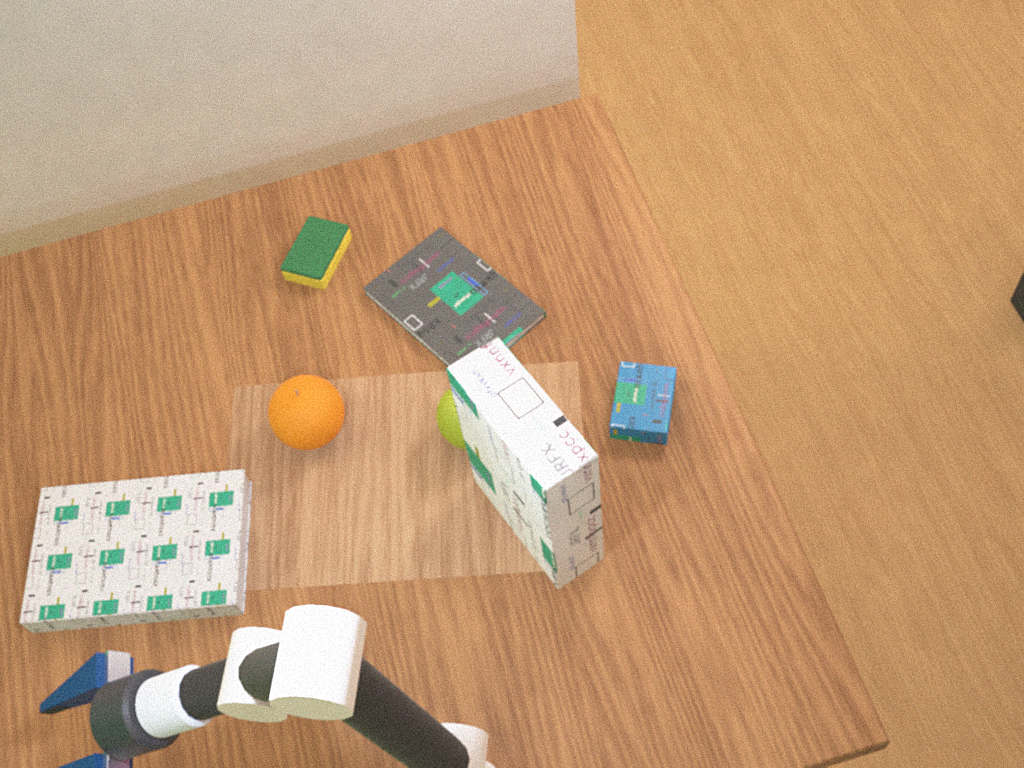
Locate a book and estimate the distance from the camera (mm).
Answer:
(139,552), 1276 mm

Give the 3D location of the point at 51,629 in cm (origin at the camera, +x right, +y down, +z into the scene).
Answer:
(-48.5, 25.9, 126.7)

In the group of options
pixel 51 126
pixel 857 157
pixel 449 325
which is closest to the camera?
pixel 449 325

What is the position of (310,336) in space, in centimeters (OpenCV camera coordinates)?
(-24.1, -5.7, 143.8)

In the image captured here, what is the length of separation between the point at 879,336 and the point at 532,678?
1.396 metres

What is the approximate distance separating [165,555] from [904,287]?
165.3 centimetres

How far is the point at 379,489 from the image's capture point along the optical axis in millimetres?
1324

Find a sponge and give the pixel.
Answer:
(316,252)

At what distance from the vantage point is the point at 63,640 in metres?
1.265

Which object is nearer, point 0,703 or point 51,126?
point 0,703

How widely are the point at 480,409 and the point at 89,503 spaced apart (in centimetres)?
49.5

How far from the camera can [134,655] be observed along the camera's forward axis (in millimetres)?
1250

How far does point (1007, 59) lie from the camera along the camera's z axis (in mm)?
2687

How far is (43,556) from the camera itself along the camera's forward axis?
1.283 metres

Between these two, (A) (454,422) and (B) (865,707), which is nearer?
(B) (865,707)

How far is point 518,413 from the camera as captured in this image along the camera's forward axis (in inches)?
42.85

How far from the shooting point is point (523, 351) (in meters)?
1.401

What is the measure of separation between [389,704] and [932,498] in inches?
61.38

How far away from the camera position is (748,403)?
7.531 ft
